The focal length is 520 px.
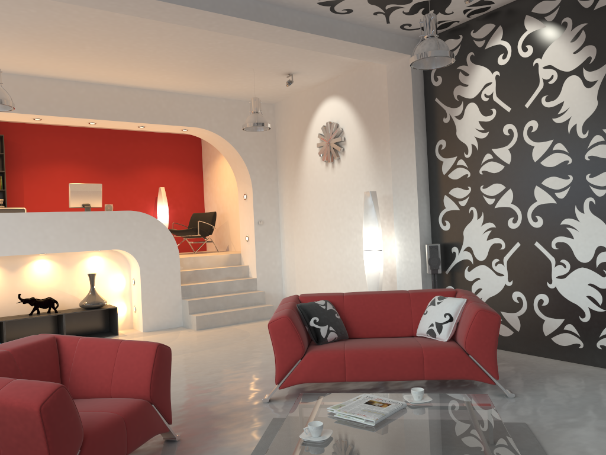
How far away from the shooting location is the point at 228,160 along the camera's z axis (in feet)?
29.0

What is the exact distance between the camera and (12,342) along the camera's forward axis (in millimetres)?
3228

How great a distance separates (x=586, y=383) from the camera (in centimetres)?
423

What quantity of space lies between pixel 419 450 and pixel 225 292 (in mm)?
6086

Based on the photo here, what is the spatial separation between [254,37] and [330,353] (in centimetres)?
322

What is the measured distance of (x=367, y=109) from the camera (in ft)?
23.0

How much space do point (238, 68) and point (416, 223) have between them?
3082 mm

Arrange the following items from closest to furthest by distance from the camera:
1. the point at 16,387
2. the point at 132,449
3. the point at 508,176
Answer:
the point at 16,387 < the point at 132,449 < the point at 508,176

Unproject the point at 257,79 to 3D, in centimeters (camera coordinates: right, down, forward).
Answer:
(-65, -209, 740)

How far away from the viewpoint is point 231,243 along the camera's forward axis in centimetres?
1036

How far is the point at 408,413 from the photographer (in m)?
2.92

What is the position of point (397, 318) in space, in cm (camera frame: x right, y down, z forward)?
(84, 80, 463)

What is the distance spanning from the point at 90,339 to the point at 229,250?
279 inches

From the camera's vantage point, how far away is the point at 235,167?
29.0ft

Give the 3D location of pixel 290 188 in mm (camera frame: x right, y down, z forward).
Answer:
(-198, -633, 8568)

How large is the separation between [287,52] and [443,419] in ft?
15.9

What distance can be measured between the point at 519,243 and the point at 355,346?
2.18m

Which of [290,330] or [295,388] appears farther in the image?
[295,388]

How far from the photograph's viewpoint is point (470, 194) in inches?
224

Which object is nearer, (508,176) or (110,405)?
(110,405)

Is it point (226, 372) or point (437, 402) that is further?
point (226, 372)

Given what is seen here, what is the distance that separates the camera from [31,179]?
372 inches

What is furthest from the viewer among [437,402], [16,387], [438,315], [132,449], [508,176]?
[508,176]
